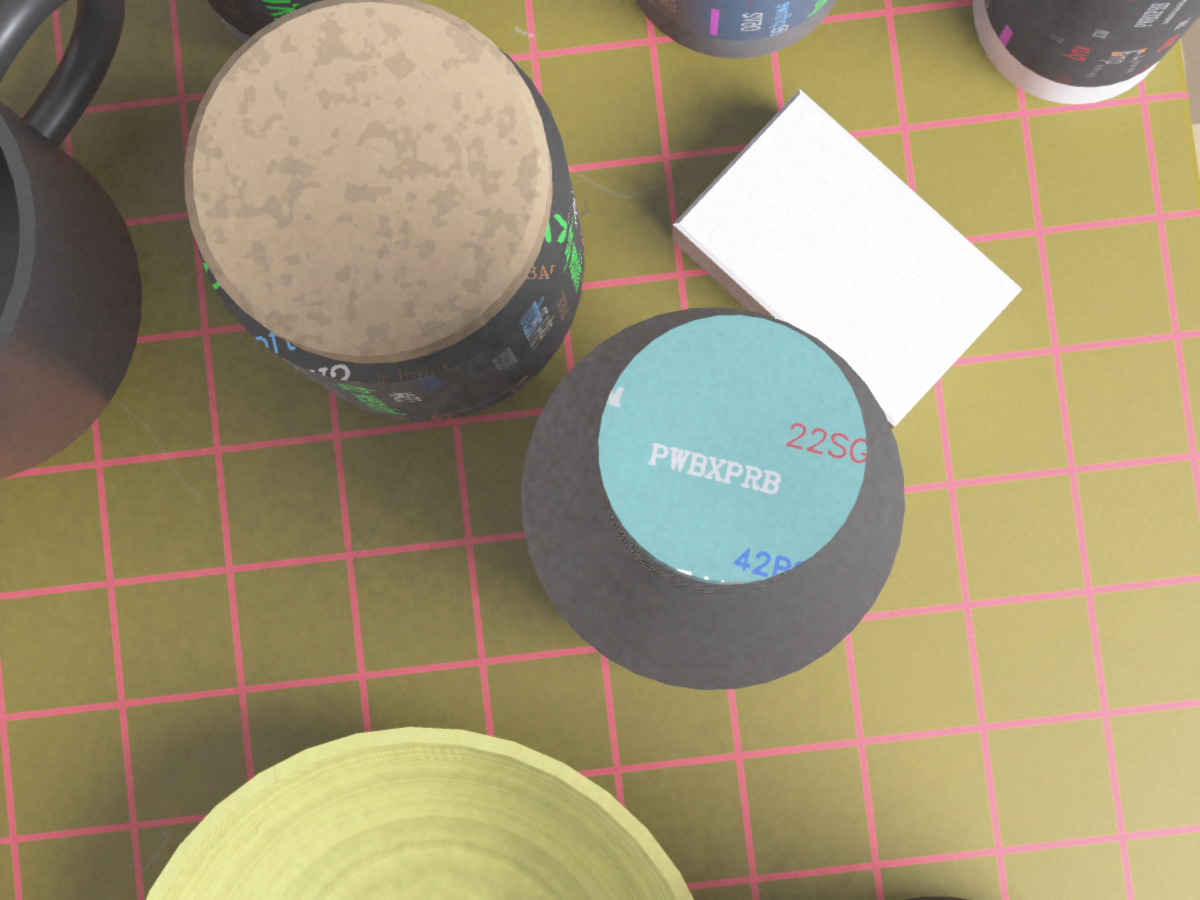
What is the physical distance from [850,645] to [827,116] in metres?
0.116

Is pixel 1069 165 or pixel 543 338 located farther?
pixel 1069 165

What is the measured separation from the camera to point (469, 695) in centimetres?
46.3

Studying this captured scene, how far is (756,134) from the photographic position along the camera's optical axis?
0.471 meters

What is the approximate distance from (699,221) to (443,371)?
0.085 metres

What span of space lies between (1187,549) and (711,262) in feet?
0.403

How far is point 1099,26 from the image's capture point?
412 millimetres

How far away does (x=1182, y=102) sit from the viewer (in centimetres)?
46.9

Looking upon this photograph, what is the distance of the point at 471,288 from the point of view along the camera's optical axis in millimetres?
369

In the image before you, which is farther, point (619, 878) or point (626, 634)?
point (619, 878)

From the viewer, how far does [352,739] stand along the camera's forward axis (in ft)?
1.388

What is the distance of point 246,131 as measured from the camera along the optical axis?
0.372 m

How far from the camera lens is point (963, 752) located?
0.459 meters

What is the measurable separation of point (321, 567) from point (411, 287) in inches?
4.53

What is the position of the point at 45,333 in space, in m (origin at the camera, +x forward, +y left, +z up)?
(0.409, 0.108, 0.023)

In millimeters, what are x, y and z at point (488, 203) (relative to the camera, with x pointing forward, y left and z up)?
(370, 20, 44)

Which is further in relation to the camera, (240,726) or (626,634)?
(240,726)
